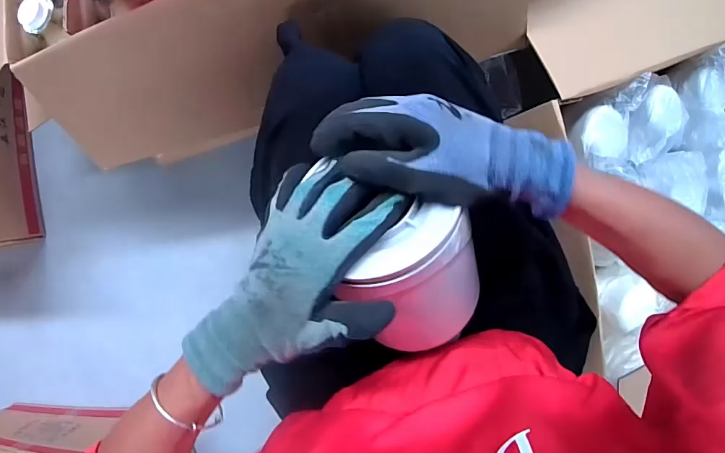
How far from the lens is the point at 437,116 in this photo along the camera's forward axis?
28.0cm

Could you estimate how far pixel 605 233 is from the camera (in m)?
0.286

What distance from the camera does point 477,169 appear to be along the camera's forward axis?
0.276m

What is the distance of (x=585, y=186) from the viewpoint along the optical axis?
0.269m

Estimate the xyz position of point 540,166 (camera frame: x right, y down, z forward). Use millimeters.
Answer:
(118, -35, 272)

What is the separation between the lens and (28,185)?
795 millimetres

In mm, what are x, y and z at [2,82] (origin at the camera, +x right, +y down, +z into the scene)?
(-804, -293, 712)

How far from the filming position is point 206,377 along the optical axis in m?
0.275

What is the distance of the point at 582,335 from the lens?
1.505ft

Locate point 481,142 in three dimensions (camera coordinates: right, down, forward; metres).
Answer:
(0.077, -0.051, 0.274)

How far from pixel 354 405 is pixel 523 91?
1.710ft

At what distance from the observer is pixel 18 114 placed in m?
0.762

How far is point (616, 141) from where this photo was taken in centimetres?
54.2
